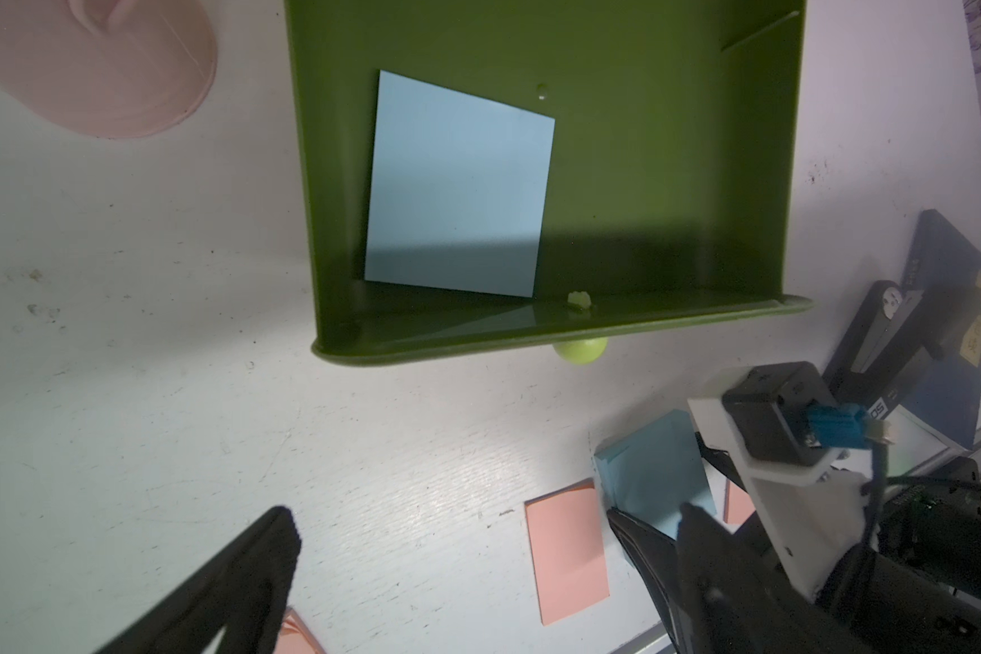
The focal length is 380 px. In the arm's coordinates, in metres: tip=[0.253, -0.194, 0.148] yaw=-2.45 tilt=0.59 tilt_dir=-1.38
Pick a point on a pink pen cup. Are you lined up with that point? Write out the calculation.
Pink pen cup: pixel (89, 53)
Going straight down, the gripper lands at: (423, 410)
Error right in the picture ≈ -0.125 m
Error up in the picture ≈ 0.136 m
Picture right, in the arm's axes = (cos(yaw), sin(yaw)) = (cos(-2.45), sin(-2.45)) = (-0.770, -0.638)
Picture up, in the arm's axes = (-sin(yaw), cos(yaw)) = (0.638, -0.770)
Move = error right × picture right + error up × picture up = -0.125 × (-0.770, -0.638) + 0.136 × (0.638, -0.770) = (0.183, -0.025) m
New position = tip + move = (0.253, -0.194) + (0.183, -0.025) = (0.436, -0.219) m
Distance to move = √(0.183² + (-0.025)²) = 0.185 m
Lined up (within 0.02 m)? 0.185 ≥ 0.02, so no
